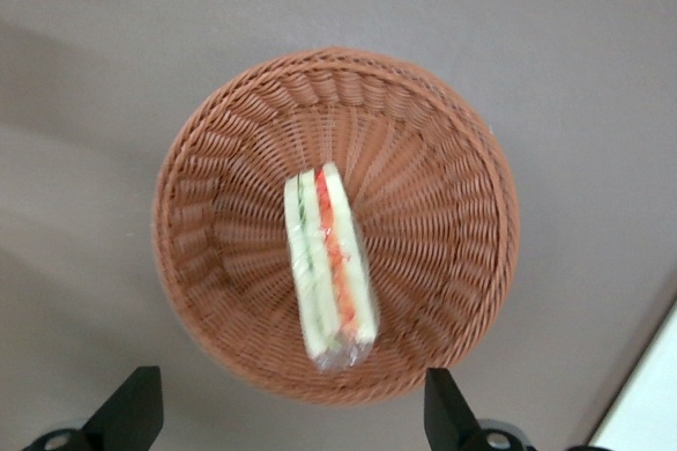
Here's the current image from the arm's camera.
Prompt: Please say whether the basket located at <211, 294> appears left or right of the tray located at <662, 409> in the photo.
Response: left

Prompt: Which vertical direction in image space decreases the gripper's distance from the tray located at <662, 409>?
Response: down

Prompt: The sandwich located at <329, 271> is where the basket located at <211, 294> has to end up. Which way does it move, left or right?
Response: right

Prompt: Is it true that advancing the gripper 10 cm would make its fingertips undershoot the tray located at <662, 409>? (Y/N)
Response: Y

